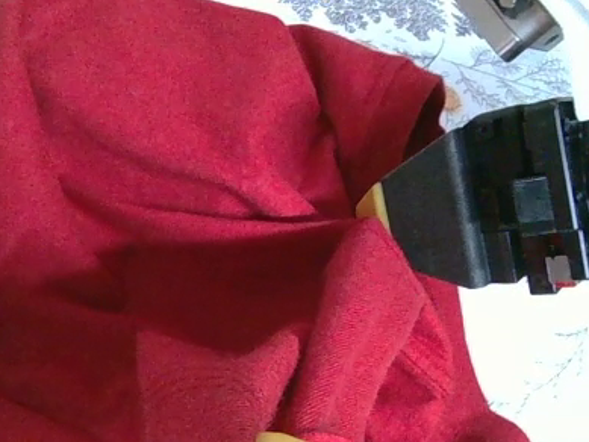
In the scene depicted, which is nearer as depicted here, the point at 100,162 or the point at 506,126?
the point at 506,126

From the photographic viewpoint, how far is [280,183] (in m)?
0.248

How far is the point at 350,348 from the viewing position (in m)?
0.136

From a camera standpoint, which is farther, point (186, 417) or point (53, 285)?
point (53, 285)

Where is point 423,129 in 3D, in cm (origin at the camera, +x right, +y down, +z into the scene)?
(6.2, -4.4, 29.6)

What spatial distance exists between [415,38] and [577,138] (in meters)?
0.234

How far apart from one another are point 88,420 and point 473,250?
0.502ft

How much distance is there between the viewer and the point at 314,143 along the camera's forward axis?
288 millimetres

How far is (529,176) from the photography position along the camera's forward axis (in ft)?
0.675

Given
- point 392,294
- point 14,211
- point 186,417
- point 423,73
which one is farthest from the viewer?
point 423,73

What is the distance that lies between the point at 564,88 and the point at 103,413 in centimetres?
41.9

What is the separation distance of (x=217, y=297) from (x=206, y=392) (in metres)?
0.153

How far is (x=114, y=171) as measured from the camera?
0.239 metres

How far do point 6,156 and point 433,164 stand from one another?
0.157 metres

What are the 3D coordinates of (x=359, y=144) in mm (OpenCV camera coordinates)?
(30, -36, 289)

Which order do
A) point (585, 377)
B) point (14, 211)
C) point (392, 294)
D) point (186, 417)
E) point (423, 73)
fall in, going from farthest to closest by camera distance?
1. point (585, 377)
2. point (423, 73)
3. point (14, 211)
4. point (392, 294)
5. point (186, 417)

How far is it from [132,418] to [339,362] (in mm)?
116

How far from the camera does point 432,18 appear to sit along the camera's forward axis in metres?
0.437

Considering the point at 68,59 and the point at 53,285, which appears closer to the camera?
the point at 53,285

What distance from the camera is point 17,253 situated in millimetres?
206

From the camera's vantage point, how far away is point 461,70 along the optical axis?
427 millimetres

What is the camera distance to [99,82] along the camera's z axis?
24.0cm

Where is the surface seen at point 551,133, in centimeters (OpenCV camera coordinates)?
(8.1, -2.7, 19.7)
